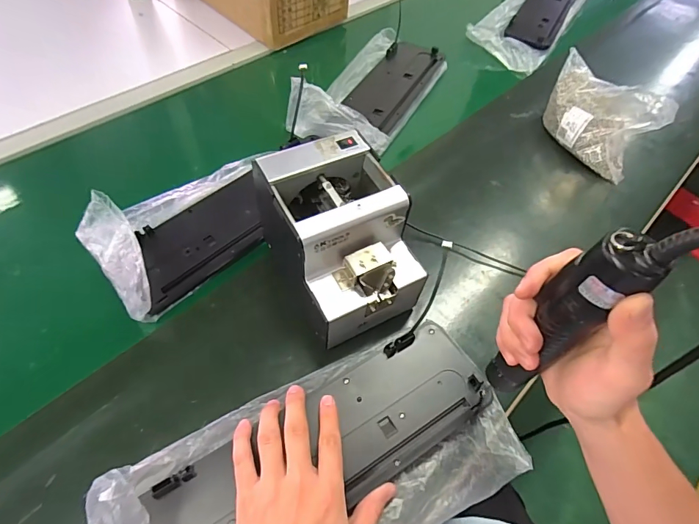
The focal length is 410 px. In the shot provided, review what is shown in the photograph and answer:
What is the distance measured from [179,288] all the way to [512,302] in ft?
1.256

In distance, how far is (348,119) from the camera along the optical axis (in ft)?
2.051

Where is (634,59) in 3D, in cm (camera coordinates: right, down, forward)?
(78.8, -56.2, 113.5)

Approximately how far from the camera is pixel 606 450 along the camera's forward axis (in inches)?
11.88

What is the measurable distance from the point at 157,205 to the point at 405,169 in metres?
0.374

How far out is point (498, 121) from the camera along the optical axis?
724 millimetres

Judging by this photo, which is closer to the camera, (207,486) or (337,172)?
(207,486)

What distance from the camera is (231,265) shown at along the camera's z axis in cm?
53.2

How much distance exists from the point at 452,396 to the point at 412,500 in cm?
10.7

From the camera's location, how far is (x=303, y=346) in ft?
1.579

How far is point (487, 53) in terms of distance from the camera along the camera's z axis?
2.820 feet

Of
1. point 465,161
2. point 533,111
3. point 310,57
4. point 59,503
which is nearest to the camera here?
point 59,503

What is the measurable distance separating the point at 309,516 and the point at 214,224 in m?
0.369

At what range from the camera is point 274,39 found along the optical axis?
31.49 inches

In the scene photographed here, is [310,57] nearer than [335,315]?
No

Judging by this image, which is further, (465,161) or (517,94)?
(517,94)

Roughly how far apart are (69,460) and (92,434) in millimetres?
28

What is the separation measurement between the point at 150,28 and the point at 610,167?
0.948 metres

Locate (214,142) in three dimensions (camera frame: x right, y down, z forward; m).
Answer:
(-0.421, -0.371, 1.273)

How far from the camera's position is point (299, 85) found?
0.623m

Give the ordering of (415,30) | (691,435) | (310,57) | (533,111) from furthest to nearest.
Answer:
(415,30) > (691,435) > (310,57) > (533,111)

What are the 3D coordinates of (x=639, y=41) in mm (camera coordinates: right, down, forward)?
(790, -600, 1115)

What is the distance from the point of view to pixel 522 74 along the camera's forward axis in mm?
835
